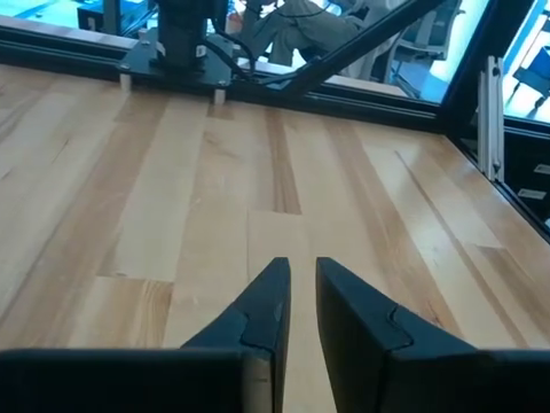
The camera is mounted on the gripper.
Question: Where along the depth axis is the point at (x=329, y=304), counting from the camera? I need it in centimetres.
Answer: It's 8.8 centimetres away.

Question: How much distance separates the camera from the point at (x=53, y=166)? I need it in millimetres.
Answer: The point at (x=53, y=166) sits about 282 millimetres away.

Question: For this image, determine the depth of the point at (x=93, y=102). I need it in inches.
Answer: Around 14.9 inches.

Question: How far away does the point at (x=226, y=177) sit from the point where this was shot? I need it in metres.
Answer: Maybe 0.317 metres.

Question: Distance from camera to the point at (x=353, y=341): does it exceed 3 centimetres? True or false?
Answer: true

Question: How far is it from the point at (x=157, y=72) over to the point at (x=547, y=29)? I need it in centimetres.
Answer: Around 439.9 centimetres, point to point.

